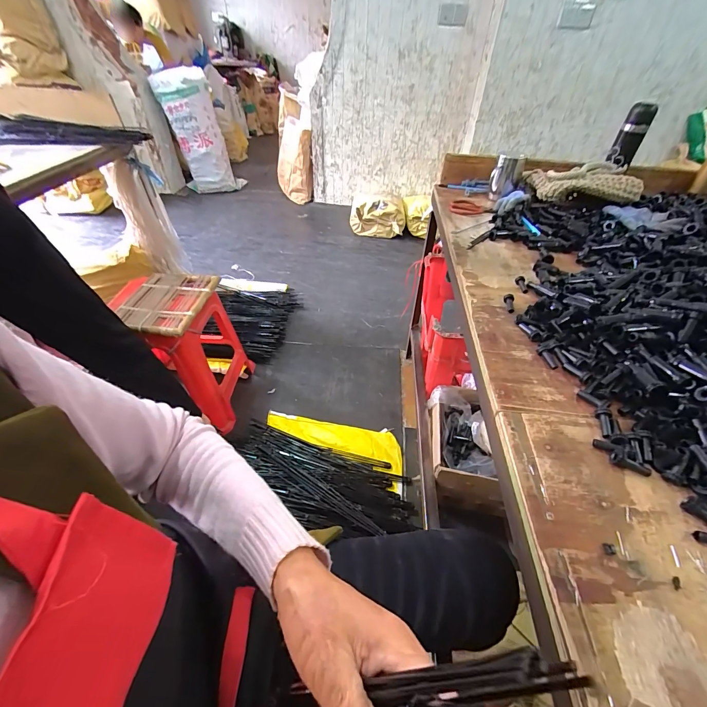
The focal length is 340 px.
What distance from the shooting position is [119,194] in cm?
140.4

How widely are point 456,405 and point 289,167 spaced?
2308 mm

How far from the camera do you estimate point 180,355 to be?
1.034m

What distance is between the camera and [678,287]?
526 millimetres

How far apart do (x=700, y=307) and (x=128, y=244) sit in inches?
73.38

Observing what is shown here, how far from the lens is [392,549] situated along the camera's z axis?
384 mm

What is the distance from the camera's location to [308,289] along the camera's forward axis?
188.5 centimetres

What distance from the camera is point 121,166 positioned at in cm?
136.5

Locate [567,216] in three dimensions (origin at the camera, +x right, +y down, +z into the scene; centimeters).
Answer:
(52.2, -33.5, 82.3)

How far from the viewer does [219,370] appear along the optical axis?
1.439 m

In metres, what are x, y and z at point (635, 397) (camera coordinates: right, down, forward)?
(0.365, 0.058, 0.436)

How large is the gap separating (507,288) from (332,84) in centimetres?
216.2

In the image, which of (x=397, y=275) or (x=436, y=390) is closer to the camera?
(x=436, y=390)

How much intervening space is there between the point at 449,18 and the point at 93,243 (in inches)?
100.04

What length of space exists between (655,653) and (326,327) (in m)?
1.501

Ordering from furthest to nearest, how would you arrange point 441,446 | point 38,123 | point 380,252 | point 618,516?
point 380,252
point 38,123
point 441,446
point 618,516

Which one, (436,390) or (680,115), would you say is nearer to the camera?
(436,390)

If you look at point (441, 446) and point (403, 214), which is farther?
point (403, 214)

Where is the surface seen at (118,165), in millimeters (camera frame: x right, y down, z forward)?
(-949, -760, 1364)

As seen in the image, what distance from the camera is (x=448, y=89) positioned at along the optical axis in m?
2.090

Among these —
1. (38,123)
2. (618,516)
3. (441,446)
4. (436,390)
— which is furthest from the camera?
(38,123)

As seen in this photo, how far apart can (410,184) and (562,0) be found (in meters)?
1.179

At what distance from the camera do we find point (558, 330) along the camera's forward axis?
1.750ft
